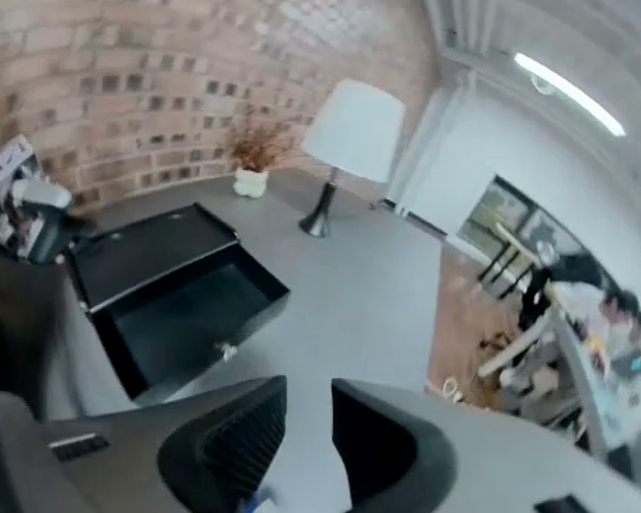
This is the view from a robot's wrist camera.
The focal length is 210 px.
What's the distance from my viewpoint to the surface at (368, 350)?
0.325 m

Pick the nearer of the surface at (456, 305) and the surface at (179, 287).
the surface at (179, 287)

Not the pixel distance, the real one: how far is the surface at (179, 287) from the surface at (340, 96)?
0.459 m

